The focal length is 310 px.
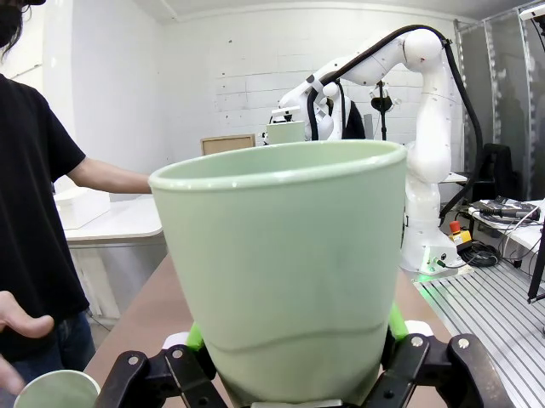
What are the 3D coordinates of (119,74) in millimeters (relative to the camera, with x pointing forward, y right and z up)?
(2136, -1273, 1123)

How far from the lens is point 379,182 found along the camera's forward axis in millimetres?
66

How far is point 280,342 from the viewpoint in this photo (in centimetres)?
7.7

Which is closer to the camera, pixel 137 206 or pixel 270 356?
pixel 270 356

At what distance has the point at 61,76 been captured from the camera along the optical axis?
144.4 cm

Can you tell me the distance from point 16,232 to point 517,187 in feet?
12.314

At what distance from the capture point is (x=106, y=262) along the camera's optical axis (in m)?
1.864

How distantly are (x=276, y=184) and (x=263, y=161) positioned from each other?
0.073m

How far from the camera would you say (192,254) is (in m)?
0.072

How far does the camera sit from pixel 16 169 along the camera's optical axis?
18.01 inches

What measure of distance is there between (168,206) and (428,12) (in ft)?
14.983

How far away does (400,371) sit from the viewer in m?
0.079

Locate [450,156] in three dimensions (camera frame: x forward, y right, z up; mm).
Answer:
(744, 479, 149)

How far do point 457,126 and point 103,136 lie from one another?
12.488ft

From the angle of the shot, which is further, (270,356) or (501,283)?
(501,283)

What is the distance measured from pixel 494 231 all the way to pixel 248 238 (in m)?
1.226

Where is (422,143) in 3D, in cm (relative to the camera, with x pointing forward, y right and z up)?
(76.1, 40.2, 18.5)

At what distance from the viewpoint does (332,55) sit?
3.327m

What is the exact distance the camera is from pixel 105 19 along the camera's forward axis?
178.2 centimetres

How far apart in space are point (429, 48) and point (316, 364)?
842 millimetres

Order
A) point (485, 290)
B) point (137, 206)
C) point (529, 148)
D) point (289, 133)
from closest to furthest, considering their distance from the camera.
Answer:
point (289, 133) → point (485, 290) → point (137, 206) → point (529, 148)

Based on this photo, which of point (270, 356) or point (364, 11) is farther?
point (364, 11)

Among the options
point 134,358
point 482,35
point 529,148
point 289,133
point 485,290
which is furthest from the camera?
point 482,35
